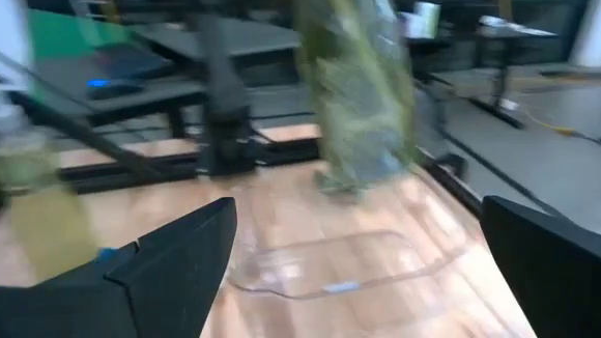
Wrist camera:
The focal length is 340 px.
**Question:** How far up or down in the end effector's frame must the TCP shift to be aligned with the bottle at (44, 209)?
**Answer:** down by 12.9 centimetres

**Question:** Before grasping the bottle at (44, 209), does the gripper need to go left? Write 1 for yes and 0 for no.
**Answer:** 1

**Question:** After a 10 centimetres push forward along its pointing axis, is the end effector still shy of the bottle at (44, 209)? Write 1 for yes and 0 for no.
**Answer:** 1

